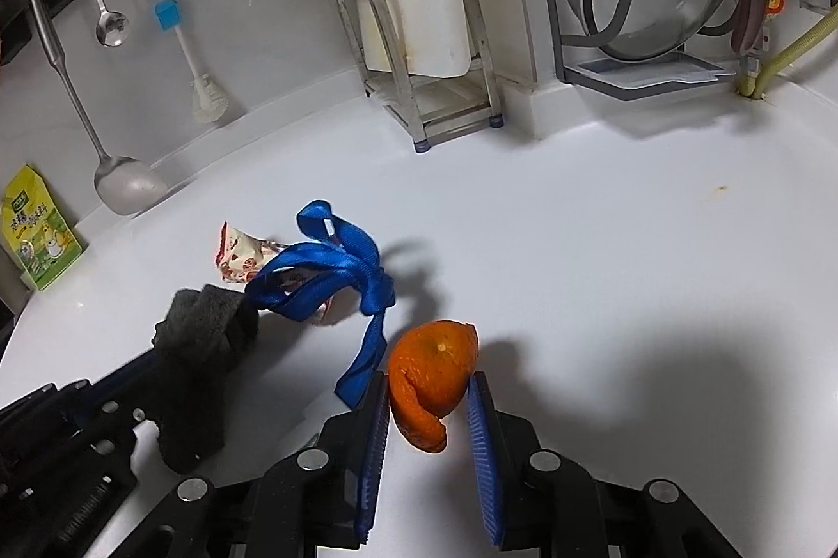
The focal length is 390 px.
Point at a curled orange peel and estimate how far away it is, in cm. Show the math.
Pixel: (430, 379)
Endpoints: (387, 365), (464, 394)
Size in the image = sqrt((464 - 387)^2 + (394 - 365)^2) = 82 px
True size: about 2.4 cm
Depth = focal length * true size / size in the image = 390 * 2.4 / 82 = 11.4 cm
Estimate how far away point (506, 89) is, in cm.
28.4
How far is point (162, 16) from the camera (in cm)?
29.0
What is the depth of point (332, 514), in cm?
6.6
